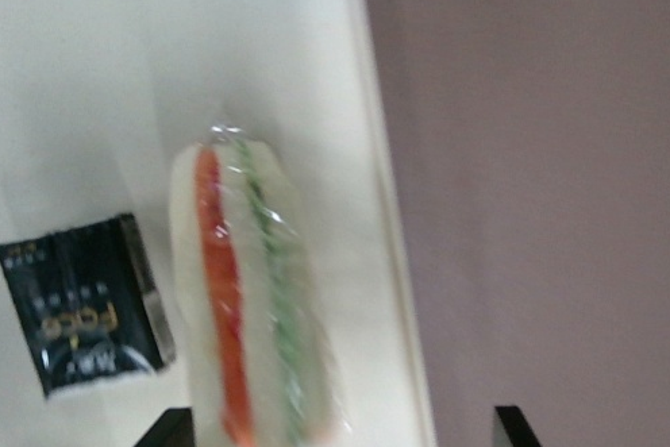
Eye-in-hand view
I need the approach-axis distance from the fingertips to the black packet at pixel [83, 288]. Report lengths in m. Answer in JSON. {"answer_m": 0.068}
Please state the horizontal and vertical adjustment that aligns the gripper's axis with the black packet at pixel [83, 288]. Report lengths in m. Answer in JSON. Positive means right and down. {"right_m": -0.118, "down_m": -0.022}
